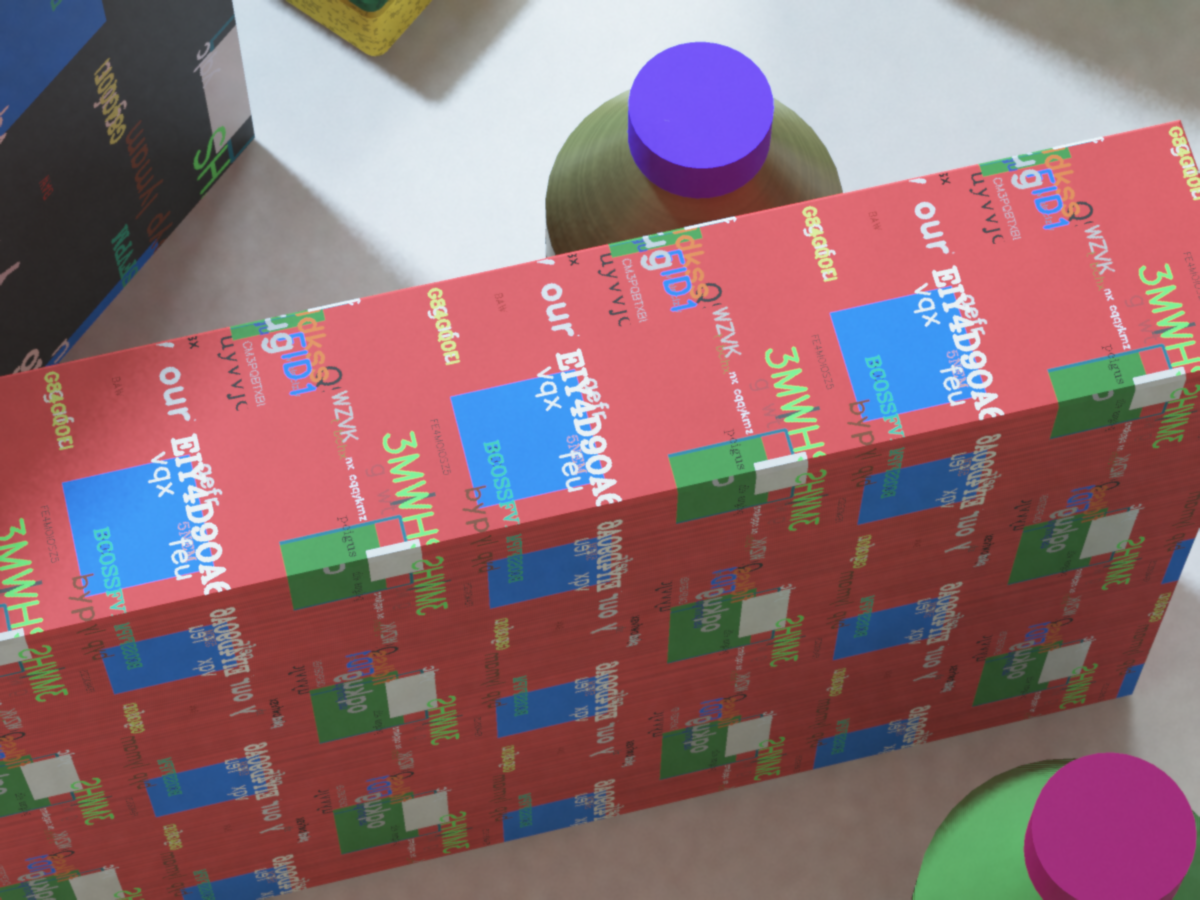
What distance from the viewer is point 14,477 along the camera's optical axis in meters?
0.660

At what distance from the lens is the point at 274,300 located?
0.879 metres

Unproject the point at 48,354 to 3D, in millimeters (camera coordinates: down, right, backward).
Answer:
(-23, -133, -862)

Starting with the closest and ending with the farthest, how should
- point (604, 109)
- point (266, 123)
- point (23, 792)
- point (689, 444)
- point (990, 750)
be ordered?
point (689, 444) < point (23, 792) < point (604, 109) < point (990, 750) < point (266, 123)

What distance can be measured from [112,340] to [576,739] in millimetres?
179

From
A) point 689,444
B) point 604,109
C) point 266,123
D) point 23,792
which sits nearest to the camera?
point 689,444

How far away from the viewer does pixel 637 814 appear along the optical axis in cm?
82.5

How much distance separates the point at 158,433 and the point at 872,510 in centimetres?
13.9

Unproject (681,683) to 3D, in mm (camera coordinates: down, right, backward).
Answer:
(49, 17, -754)

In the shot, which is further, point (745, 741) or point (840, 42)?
point (840, 42)

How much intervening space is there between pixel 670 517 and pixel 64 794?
14.5cm

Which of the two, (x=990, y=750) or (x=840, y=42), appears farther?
(x=840, y=42)

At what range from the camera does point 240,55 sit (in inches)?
33.85

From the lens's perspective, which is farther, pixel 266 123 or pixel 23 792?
pixel 266 123

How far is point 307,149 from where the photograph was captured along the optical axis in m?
0.896

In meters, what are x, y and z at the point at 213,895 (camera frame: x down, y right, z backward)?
(0.101, -0.087, -0.804)

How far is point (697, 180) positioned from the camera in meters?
0.733

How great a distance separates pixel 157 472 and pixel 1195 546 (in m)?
0.296

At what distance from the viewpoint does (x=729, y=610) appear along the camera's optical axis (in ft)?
2.368

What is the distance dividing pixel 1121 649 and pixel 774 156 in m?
0.144

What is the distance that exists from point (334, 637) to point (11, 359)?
0.194 meters

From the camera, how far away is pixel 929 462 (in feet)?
2.221

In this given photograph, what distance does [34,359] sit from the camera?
85.7 centimetres
